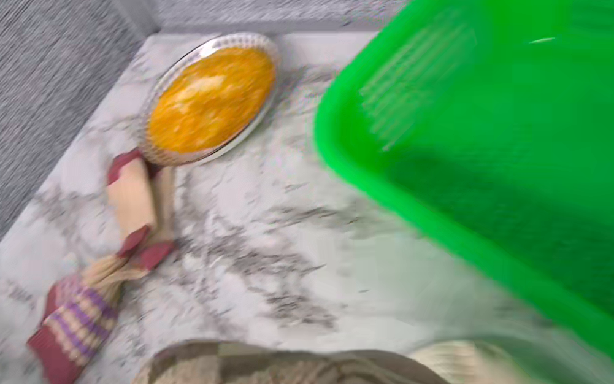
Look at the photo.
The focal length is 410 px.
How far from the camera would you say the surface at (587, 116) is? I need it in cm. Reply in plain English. The surface at (587, 116) sits about 38.3 cm away.
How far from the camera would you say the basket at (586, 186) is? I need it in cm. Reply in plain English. The basket at (586, 186) sits about 35.7 cm away.
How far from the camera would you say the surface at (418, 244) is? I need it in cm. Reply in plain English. The surface at (418, 244) sits about 37.8 cm away.
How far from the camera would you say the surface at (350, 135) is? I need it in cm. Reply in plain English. The surface at (350, 135) sits about 36.3 cm away.
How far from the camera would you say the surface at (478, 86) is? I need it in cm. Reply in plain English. The surface at (478, 86) sits about 42.7 cm away.
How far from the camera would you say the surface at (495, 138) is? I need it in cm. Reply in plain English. The surface at (495, 138) sits about 40.0 cm away.
